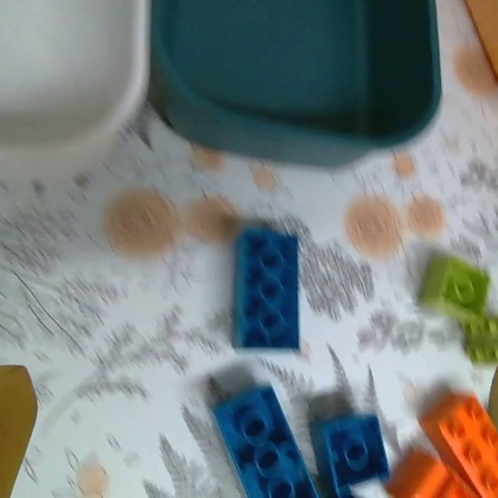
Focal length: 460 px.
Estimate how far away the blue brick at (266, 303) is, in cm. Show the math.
Real size ≈ 6.2 cm
Opposite edges: (266, 230), (266, 348)
Size in pixels = 348 − 230 = 118 px
Distance = focal length × real size ÷ size in pixels = 460 × 6.2 ÷ 118 = 24.2 cm
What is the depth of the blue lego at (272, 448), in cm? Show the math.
Real size ≈ 3.1 cm
Opposite edges: (235, 464), (293, 440)
Size in pixels = √((293 − 235)² + (464 − 440)²) = 63 px
Distance = focal length × real size ÷ size in pixels = 460 × 3.1 ÷ 63 = 22.6 cm
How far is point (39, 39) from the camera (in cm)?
27.0
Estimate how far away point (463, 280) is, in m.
0.28
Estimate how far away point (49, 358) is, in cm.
22.8
